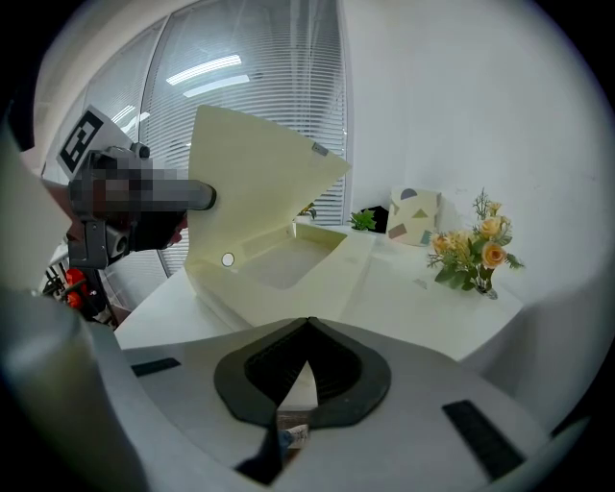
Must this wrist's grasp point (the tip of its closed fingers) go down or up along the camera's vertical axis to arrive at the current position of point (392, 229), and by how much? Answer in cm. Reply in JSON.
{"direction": "up", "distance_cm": 10.7}

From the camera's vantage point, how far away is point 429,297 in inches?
7.89

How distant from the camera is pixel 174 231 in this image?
0.12 metres

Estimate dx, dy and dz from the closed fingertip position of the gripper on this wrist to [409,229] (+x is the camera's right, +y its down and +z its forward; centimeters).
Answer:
(33.6, -10.3, 31.0)

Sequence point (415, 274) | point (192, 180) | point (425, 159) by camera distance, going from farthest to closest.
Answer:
point (425, 159) → point (415, 274) → point (192, 180)

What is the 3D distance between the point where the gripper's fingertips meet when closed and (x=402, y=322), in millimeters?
155

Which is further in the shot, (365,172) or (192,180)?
(365,172)

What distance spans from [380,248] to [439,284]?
203mm

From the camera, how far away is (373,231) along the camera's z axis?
22.91 inches

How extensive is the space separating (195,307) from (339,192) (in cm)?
62.6

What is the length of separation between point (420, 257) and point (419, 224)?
0.12m

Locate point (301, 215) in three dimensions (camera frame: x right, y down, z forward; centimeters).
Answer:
(-2.6, -10.0, 49.2)

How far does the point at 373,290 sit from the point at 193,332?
281mm

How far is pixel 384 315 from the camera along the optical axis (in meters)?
0.18

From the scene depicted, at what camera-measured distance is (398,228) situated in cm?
44.5

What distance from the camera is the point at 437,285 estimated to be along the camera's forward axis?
22.4 centimetres

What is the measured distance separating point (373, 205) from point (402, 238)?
23.3 cm

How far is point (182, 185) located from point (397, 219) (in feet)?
1.76

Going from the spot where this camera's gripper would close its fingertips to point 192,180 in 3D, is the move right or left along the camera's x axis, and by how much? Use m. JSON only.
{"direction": "left", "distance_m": 0.087}

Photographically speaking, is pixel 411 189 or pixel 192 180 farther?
pixel 411 189

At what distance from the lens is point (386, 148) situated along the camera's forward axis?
0.52m

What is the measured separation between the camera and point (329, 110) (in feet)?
1.61

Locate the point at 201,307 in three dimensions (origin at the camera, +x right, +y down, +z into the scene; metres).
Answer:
(-0.168, 0.099, 0.186)

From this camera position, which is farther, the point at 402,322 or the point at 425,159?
the point at 425,159

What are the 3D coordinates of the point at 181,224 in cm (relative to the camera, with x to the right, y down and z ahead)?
(-13.7, -2.2, 12.5)

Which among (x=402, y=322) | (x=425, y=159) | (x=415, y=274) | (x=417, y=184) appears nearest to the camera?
(x=402, y=322)

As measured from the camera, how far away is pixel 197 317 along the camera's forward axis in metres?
0.17
